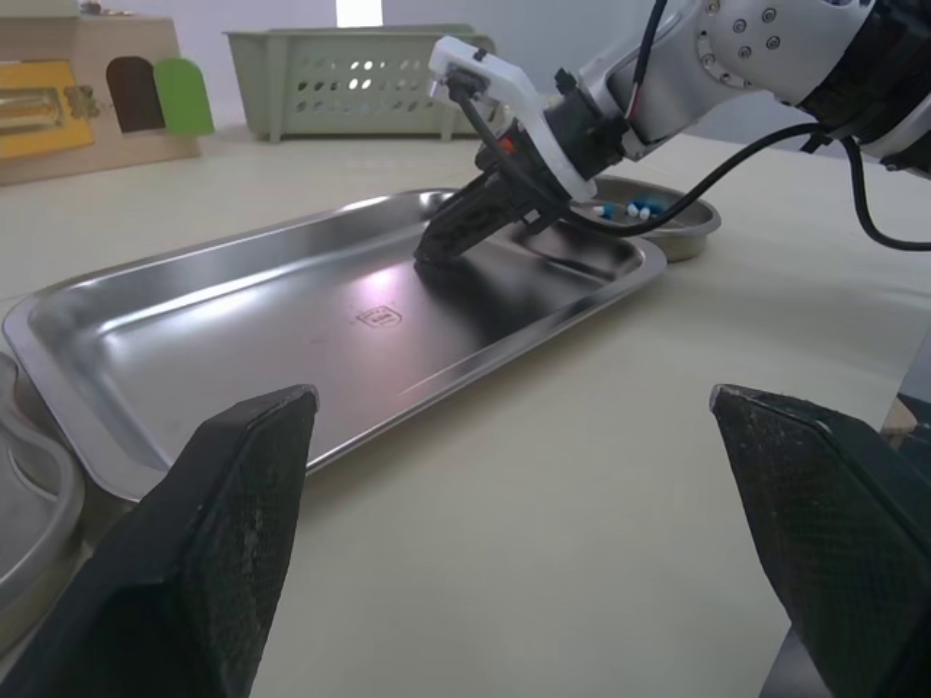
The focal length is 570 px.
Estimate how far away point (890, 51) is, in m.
0.251
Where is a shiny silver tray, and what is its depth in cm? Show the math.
Position in the image: (137, 349)
Opposite edges: (51, 412), (657, 251)
Apparent size = √((657 - 51)² + (412 - 251)²) = 627 px
Physical size ≈ 31.4 cm
Depth = focal length × physical size / apparent size = 570 × 31.4 / 627 = 28.5 cm
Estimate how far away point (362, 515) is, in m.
0.190
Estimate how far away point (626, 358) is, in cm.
28.2
